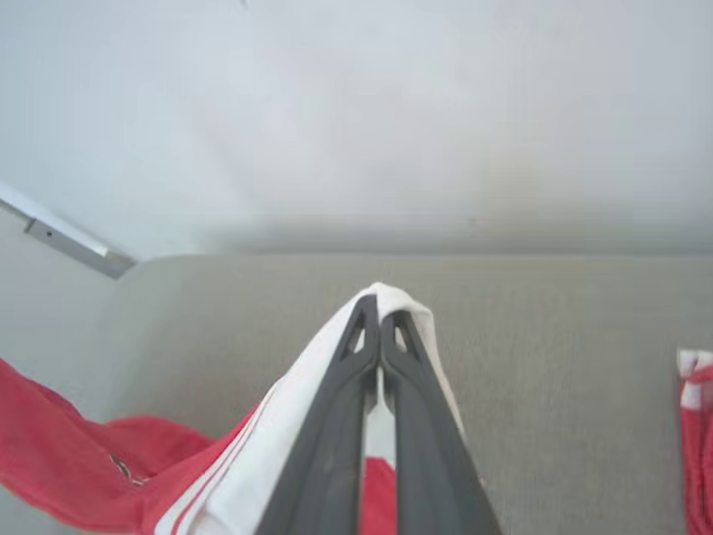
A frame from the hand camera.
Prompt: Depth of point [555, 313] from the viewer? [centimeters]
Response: 28.3 cm

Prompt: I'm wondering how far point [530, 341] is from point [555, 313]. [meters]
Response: 0.032 m

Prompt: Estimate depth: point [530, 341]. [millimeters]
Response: 279 mm

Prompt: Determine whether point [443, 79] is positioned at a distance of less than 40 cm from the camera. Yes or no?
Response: yes

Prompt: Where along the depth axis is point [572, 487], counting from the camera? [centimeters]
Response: 22.2 cm

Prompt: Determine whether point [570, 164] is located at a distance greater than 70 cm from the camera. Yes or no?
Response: no

